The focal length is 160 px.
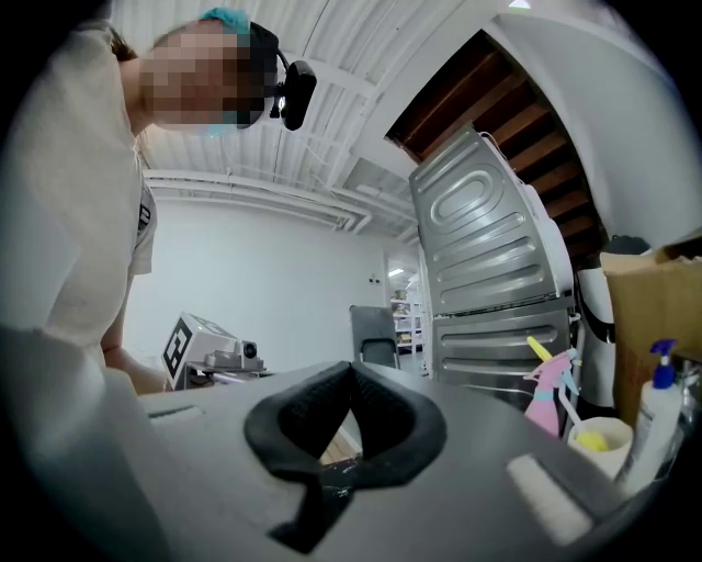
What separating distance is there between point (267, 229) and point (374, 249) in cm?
160.0

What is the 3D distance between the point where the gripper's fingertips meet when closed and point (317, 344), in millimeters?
1892

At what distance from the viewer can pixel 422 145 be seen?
4.135ft

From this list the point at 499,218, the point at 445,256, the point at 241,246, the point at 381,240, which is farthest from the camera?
the point at 381,240

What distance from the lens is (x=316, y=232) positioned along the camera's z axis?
2.235 metres

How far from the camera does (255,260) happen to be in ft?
5.822

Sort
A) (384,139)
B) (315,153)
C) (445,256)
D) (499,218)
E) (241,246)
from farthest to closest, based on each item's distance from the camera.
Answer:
(241,246), (315,153), (384,139), (445,256), (499,218)

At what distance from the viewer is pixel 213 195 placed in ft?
5.182

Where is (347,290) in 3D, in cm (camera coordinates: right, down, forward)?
(-6.5, 12.7, 219.2)

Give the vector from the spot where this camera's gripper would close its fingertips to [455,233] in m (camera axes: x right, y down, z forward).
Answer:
(0.445, -0.254, 0.513)

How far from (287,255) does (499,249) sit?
201.2 centimetres

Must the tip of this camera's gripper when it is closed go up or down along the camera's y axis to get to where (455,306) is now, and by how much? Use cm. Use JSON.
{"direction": "down", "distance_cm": 5.1}

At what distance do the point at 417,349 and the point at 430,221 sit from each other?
17.896 ft

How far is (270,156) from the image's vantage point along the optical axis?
5.024ft

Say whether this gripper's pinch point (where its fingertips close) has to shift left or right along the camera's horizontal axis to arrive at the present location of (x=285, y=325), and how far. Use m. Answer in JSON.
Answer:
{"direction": "left", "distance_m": 0.731}

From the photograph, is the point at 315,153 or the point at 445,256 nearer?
the point at 445,256

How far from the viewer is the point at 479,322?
497mm

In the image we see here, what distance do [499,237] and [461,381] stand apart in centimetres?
55.0

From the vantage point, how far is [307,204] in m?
1.973

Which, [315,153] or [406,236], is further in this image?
[406,236]

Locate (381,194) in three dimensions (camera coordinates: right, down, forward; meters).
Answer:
(0.348, -1.028, 1.832)

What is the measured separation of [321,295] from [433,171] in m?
1.697

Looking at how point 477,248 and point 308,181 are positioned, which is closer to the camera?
point 477,248

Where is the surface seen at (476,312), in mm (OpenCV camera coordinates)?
(454, 115, 516)

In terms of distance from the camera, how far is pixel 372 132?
3.793 feet

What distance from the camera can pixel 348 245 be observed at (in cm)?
240.4

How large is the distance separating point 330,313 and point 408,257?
179.9 cm
